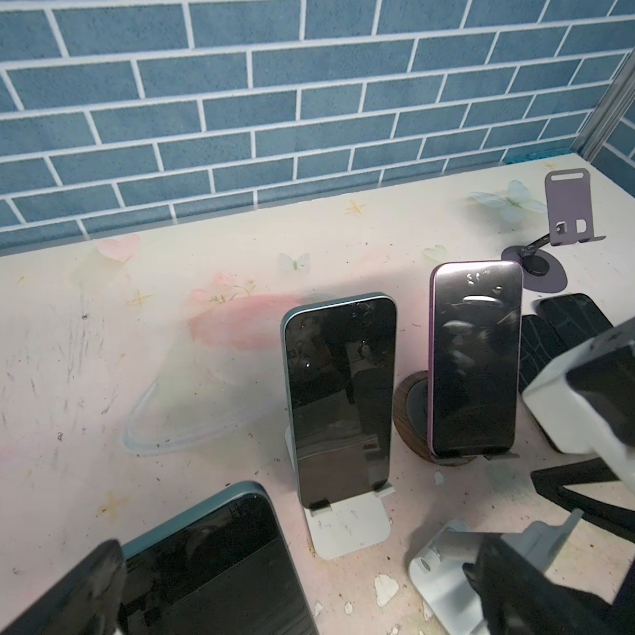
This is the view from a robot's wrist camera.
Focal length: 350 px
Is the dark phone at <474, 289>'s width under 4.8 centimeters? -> no
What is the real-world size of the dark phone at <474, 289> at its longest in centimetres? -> 14.4 centimeters
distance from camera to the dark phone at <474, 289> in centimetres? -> 26.9 centimeters
